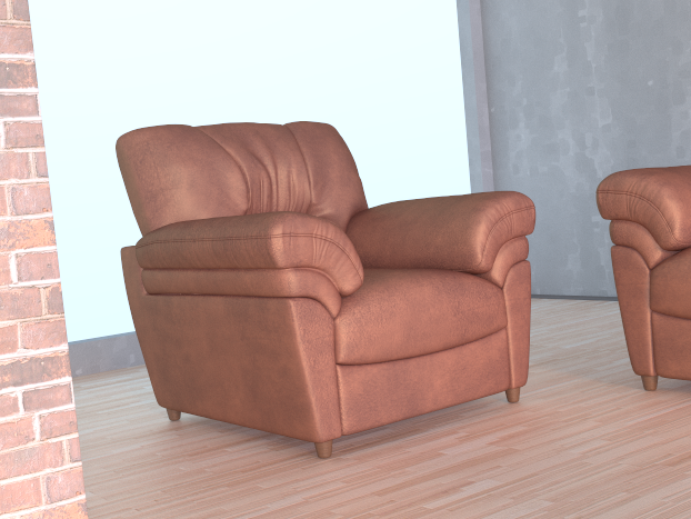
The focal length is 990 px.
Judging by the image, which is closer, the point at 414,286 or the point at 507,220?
the point at 414,286

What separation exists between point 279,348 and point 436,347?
0.46m

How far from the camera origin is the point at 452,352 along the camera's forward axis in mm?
2704

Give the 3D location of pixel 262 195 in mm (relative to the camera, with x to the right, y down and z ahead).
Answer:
(-258, -200, 3087)

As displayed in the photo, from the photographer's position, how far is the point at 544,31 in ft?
17.2

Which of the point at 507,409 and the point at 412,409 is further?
the point at 507,409

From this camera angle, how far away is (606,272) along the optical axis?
509cm

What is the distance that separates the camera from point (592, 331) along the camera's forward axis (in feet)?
13.5

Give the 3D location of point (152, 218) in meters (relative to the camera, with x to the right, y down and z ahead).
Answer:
(-0.57, -0.12, 2.92)

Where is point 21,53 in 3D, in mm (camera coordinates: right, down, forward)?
(-573, -363, 1766)

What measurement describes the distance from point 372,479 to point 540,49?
11.7 feet

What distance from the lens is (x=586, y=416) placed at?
2656mm

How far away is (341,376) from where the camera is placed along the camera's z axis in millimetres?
2462

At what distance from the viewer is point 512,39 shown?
5.43 m

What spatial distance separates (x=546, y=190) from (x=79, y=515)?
156 inches

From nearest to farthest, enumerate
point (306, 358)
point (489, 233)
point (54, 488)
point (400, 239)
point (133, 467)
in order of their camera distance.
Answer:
point (54, 488) → point (306, 358) → point (133, 467) → point (489, 233) → point (400, 239)

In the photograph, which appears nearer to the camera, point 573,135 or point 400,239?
point 400,239

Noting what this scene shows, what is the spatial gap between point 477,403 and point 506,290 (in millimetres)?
362

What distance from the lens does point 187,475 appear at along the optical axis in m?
2.43

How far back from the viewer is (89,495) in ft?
7.64

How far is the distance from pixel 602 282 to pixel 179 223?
298 centimetres

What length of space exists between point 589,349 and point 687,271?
1035 mm

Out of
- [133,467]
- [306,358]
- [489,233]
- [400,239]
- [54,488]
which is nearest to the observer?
[54,488]
